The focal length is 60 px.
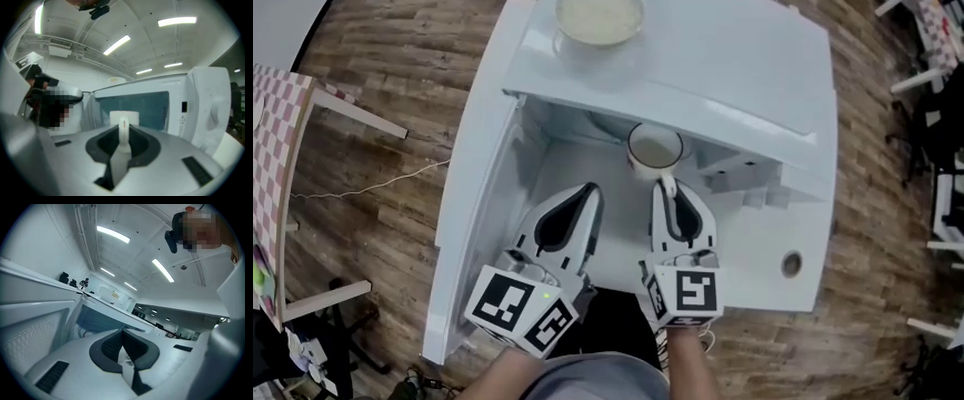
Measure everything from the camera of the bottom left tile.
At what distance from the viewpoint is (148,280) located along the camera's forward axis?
3.869m

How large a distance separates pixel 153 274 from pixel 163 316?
3.991m

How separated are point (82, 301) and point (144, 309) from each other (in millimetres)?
5797

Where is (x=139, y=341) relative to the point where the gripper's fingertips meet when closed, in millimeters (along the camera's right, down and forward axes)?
(14, -3, -47)

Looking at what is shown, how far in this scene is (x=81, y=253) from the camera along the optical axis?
8.109 ft

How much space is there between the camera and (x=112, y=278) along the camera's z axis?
5.415m

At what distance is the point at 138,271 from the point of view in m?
3.693

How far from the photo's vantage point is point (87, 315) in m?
0.350

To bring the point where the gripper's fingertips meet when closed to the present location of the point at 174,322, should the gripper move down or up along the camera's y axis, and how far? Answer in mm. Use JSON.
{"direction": "down", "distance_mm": 1867}

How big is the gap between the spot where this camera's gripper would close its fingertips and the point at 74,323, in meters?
0.155

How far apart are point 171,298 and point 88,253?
214.40 inches

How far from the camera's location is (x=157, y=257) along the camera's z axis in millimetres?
2028

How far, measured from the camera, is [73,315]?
0.126 m

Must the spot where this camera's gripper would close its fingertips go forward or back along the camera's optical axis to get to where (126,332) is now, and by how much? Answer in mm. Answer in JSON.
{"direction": "back", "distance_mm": 19}

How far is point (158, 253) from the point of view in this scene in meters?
1.793

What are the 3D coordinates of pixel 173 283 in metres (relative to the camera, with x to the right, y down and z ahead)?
(2.976, -1.032, 2.682)

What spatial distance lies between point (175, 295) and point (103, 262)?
19.401 ft

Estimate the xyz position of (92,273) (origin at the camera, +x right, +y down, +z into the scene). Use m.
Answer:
(-2.888, -2.689, 4.896)

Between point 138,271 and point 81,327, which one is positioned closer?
point 81,327

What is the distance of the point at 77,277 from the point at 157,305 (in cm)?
585.7

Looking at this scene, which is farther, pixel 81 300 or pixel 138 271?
pixel 138 271

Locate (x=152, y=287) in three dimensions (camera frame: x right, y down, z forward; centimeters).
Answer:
(244.6, -115.1, 433.9)

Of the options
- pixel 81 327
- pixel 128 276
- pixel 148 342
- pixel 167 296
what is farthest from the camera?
pixel 128 276

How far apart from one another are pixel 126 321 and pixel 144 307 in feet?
18.614

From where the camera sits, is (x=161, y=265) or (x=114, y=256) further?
(x=114, y=256)

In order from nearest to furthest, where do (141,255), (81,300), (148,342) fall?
(148,342) < (81,300) < (141,255)

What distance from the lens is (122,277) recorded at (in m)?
5.516
